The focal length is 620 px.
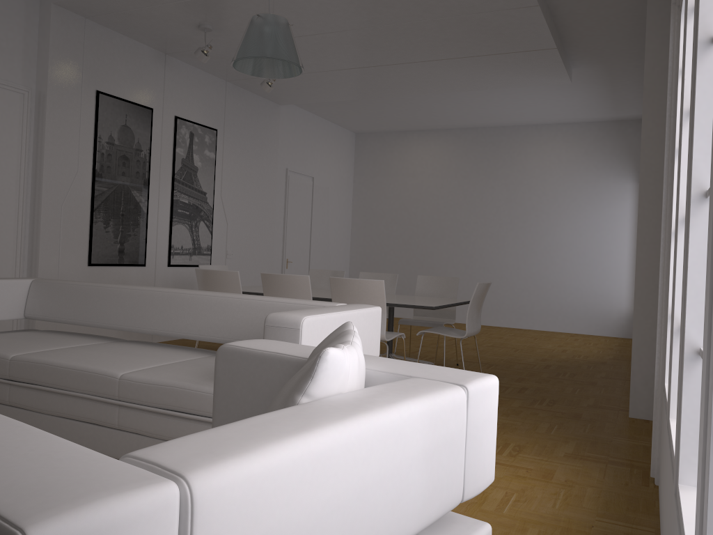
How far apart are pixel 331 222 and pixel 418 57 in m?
4.87

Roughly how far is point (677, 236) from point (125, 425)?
245 centimetres

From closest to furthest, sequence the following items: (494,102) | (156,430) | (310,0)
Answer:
1. (156,430)
2. (310,0)
3. (494,102)

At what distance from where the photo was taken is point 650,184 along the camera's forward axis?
14.9ft

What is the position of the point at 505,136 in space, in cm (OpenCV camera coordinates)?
(259, -205, 1078)

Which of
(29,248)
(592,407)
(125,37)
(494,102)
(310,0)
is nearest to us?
(592,407)

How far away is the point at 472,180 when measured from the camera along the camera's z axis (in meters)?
11.0

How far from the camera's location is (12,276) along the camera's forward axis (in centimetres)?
567

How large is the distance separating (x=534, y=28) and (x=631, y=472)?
4.15 m

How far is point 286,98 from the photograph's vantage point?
887 centimetres

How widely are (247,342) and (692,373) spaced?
119 centimetres

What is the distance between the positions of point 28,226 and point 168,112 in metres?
2.15

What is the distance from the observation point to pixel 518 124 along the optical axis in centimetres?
1060

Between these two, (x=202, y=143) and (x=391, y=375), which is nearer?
(x=391, y=375)

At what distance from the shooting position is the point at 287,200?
9823 millimetres

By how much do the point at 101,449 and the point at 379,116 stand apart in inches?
333

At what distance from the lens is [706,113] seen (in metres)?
1.62

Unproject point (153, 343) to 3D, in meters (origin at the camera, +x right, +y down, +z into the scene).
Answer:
(-1.20, 0.53, 3.65)

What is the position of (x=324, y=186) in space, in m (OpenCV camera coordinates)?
(-0.56, -1.21, 10.99)

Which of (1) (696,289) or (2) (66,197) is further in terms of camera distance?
(2) (66,197)

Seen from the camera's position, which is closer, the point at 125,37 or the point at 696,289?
the point at 696,289

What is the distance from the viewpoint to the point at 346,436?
0.93m

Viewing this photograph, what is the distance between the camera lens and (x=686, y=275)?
5.48 feet
